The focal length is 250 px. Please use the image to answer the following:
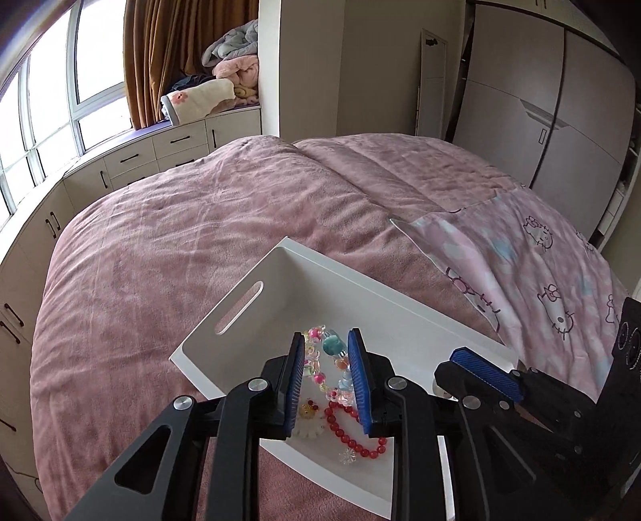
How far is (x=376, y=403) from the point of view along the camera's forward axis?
0.072m

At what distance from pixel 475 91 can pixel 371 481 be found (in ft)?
8.701

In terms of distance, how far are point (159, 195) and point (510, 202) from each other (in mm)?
1088

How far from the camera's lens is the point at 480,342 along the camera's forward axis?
19.0 centimetres

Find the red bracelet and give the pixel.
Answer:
[353, 435]

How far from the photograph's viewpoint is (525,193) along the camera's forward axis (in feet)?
2.347

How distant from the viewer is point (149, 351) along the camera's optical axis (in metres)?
0.269

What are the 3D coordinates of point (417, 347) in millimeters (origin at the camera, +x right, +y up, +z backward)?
(103, -77, -248)

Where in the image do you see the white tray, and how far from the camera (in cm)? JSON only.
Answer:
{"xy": [421, 317], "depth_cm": 21.2}

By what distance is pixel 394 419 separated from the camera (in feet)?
0.215

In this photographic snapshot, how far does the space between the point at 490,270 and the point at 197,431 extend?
445 mm

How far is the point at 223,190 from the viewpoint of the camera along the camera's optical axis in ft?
1.688

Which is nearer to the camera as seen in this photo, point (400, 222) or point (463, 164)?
point (400, 222)

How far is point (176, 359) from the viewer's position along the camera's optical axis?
0.628ft

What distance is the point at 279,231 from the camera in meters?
0.415

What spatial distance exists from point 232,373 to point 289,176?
15.60 inches

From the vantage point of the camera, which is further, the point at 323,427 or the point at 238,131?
the point at 238,131

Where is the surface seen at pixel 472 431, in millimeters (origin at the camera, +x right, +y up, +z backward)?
(43, -45, -51)

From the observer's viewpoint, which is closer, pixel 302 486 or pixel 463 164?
pixel 302 486
